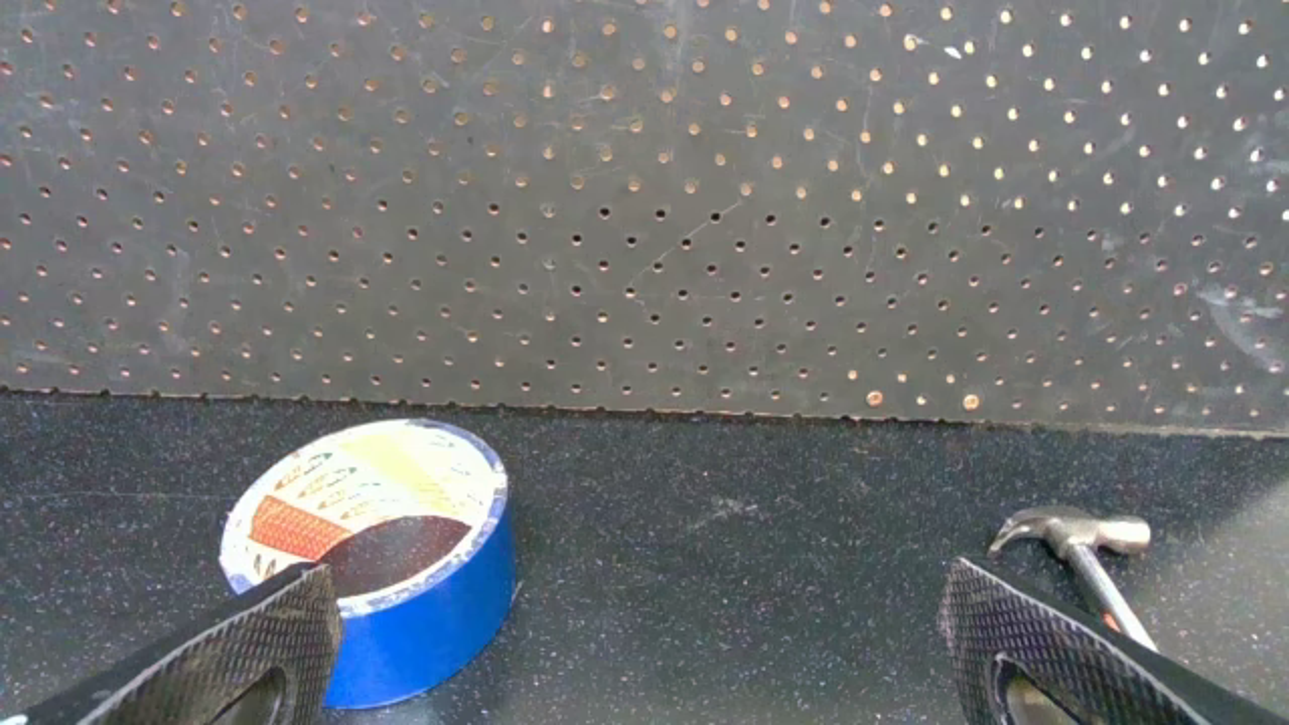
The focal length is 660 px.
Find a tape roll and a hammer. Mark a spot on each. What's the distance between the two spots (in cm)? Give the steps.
Tape roll: pixel (377, 502), depth: about 26.9 cm
Hammer: pixel (1068, 526), depth: about 27.2 cm
Gap across the image: about 28.5 cm
Depth gap = 27.2 - 26.9 = 0.3 cm
Total distance = sqrt(gap across the image^2 + depth gap^2) = sqrt(28.5^2 + 0.3^2) = 28.5 cm
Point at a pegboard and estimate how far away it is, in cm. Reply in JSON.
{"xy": [867, 210], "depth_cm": 30.3}
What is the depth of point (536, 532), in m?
0.28
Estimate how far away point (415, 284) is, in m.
0.32
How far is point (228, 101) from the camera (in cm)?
28.5
